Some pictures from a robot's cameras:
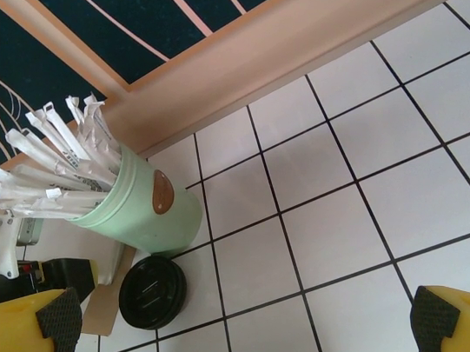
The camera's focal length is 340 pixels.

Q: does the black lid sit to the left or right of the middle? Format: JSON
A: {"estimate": "left"}
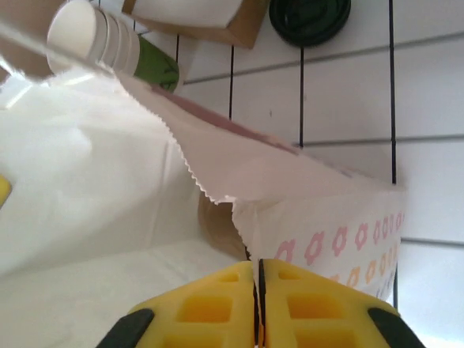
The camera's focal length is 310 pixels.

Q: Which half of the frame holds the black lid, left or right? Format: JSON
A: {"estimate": "right"}
